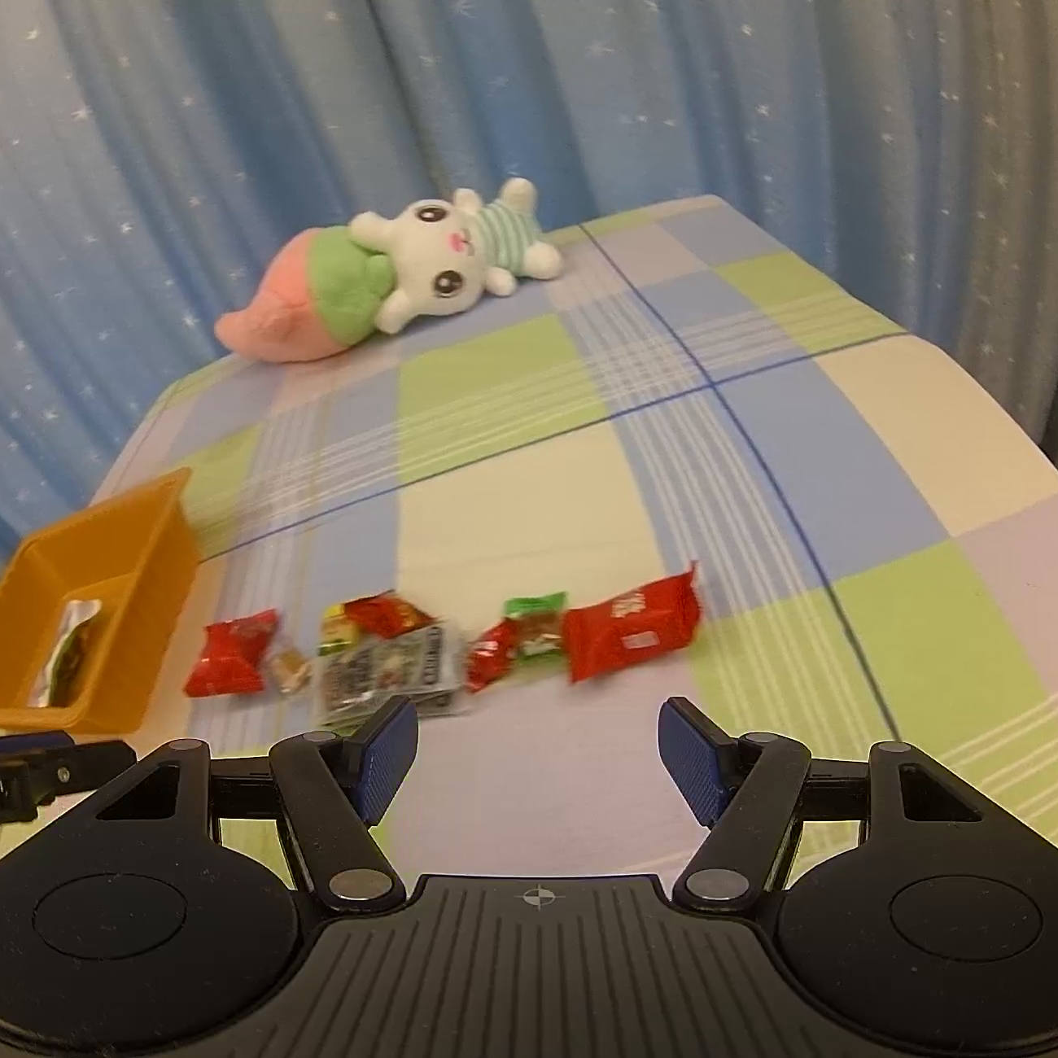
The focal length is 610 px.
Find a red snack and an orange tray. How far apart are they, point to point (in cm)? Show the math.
Red snack: pixel (645, 622), depth ≈ 25.2 cm
Orange tray: pixel (125, 553), depth ≈ 44.0 cm
Gap in the image plane ≈ 40.3 cm
Depth gap = 44.0 − 25.2 = 18.8 cm
Distance = √(gap in the image plane² + depth gap²) = √(40.3² + 18.8²) = 44.5 cm
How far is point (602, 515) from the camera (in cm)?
33.9
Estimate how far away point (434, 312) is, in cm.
55.7
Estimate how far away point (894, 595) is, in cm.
25.1
